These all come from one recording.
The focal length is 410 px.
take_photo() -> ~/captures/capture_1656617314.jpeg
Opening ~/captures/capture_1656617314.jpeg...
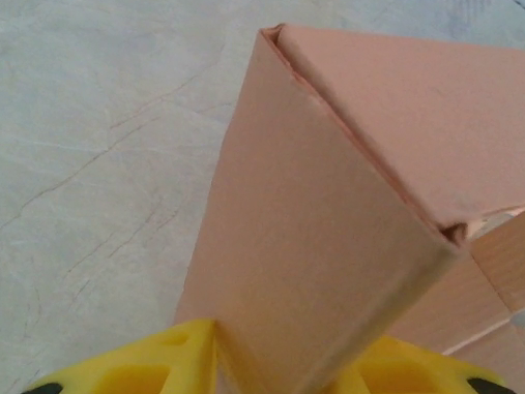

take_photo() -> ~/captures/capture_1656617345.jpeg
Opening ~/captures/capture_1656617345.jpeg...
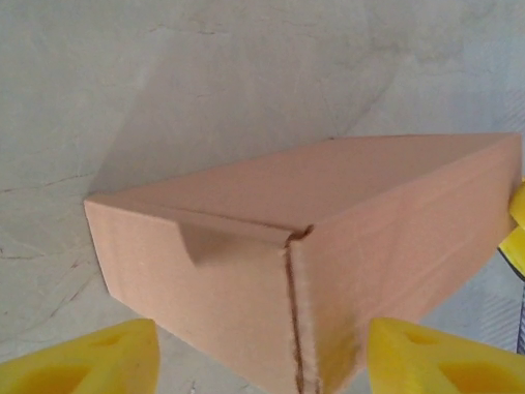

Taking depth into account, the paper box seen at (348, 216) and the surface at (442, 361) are 3.5 centimeters apart.
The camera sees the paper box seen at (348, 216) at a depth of 9.3 centimeters.
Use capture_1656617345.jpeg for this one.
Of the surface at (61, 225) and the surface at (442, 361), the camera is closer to the surface at (442, 361).
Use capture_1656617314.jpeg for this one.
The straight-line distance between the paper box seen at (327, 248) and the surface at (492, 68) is 5.0 centimeters.
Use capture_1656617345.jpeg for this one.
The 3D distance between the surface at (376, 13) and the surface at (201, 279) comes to 23.2 centimeters.
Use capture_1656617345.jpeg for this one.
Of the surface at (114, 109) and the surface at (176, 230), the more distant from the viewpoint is the surface at (114, 109).
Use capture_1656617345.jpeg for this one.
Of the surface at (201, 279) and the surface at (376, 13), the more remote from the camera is the surface at (376, 13).
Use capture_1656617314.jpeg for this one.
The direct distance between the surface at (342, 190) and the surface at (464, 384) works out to 3.8 centimeters.
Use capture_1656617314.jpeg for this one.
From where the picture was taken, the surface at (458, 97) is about 6.2 centimeters away.
